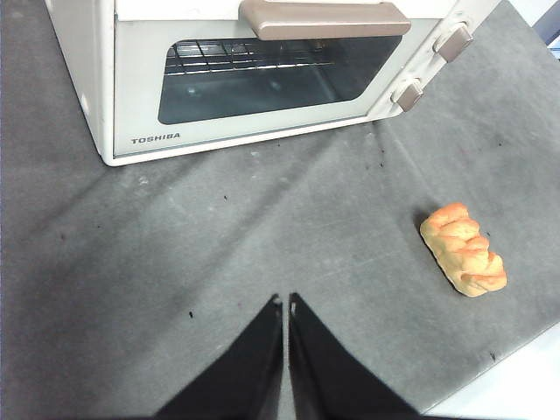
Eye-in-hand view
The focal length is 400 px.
The approach depth from the fingertips to the bread near 473,269 is about 25.7 centimetres.
In the plane perpendicular to the gripper's axis, the tool must move to align with the handle near 276,21 by 0.6 centimetres left and 9.5 centimetres up.
The arm's lateral step to align the jaws with the bread near 473,269 is 19.7 centimetres right.
